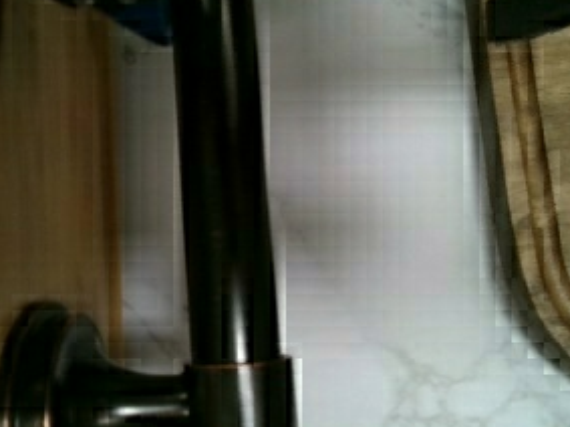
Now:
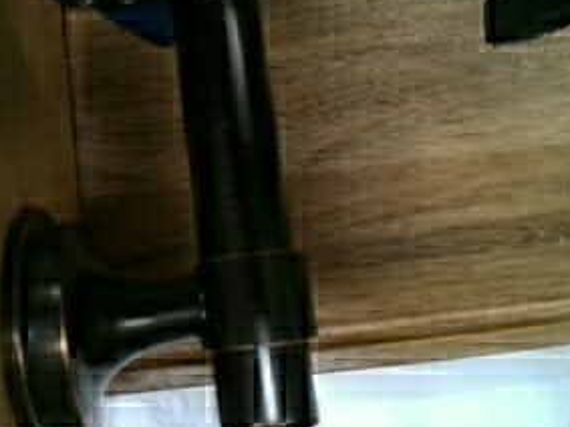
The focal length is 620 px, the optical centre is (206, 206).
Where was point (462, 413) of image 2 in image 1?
out of view
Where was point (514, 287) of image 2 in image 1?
out of view
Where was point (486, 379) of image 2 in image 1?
out of view
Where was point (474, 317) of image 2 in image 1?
out of view
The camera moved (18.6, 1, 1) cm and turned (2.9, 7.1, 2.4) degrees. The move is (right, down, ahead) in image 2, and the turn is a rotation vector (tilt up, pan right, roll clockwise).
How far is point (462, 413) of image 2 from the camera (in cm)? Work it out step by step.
Same point in image 1: out of view, so can't triangulate
Depth ≈ 20.9 cm
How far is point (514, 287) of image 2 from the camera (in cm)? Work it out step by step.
Same point in image 1: out of view, so can't triangulate
Depth ≈ 20.5 cm
